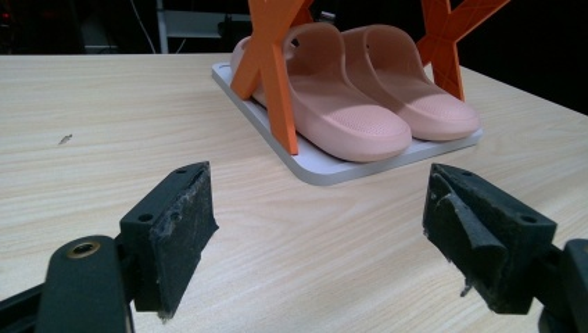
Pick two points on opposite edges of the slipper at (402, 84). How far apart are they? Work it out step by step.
Actual size: about 15.8 cm
Edge pixels: (354, 29), (450, 139)
Size in pixels = sqrt((450 - 354)^2 + (139 - 29)^2) = 146 px
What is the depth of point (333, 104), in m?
0.266
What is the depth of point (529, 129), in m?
0.399
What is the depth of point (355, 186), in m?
0.246
